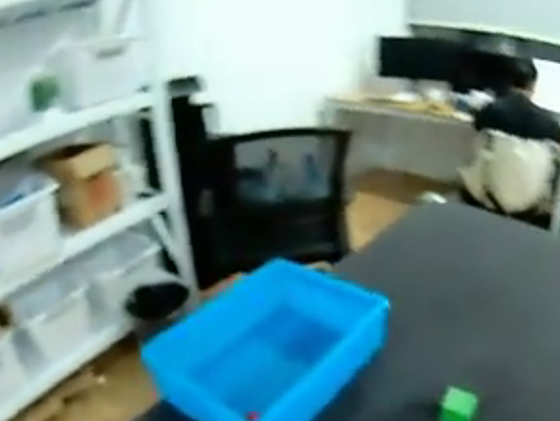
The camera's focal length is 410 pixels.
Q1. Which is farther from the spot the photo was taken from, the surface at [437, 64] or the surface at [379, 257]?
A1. surface at [437, 64]

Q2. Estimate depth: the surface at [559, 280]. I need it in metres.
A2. 0.58

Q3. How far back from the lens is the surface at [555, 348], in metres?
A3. 0.43

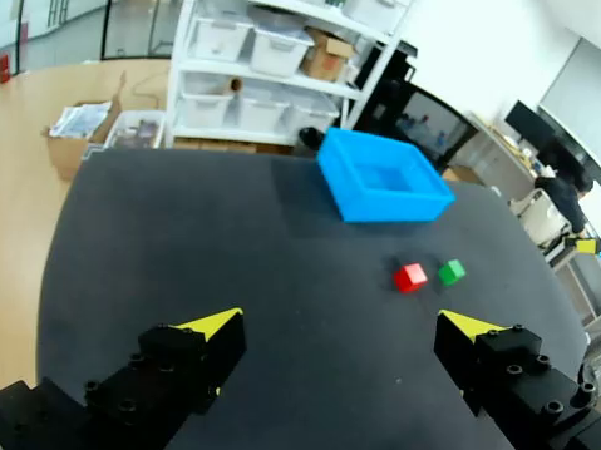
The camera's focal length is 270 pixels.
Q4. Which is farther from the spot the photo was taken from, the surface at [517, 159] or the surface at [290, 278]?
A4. surface at [517, 159]

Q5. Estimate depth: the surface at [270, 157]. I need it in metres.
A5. 0.45

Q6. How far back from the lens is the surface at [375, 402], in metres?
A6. 0.23

